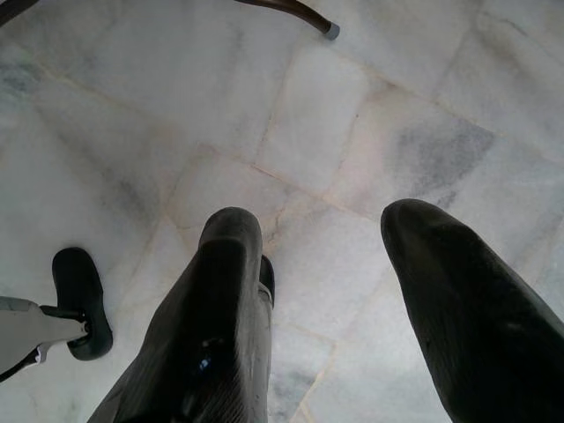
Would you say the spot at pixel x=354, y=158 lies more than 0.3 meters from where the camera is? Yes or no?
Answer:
yes
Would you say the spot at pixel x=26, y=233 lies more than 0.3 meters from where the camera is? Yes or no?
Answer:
yes
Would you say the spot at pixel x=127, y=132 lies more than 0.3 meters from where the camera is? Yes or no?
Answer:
yes
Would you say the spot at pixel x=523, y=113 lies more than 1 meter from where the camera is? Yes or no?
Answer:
no
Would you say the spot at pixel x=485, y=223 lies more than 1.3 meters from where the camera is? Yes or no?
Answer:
no
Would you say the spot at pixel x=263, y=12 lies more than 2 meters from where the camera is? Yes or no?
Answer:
no
